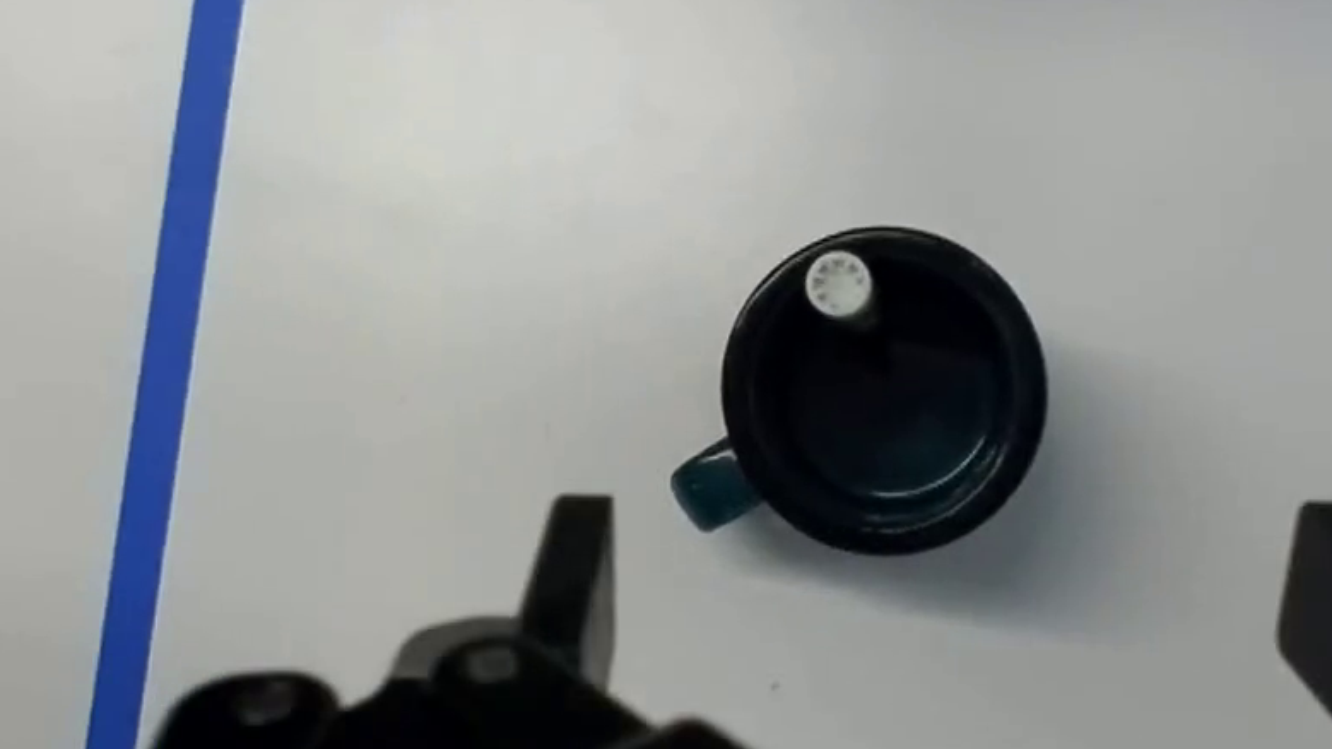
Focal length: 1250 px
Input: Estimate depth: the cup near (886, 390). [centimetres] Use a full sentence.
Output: The cup near (886, 390) lies at roughly 47.3 cm from the camera.
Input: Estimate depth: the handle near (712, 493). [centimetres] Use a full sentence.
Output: The handle near (712, 493) lies at roughly 41.8 cm from the camera.
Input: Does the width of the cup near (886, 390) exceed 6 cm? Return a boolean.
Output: True
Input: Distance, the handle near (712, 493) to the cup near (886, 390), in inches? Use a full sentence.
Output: The handle near (712, 493) and the cup near (886, 390) sit about 3.7 in from each other.
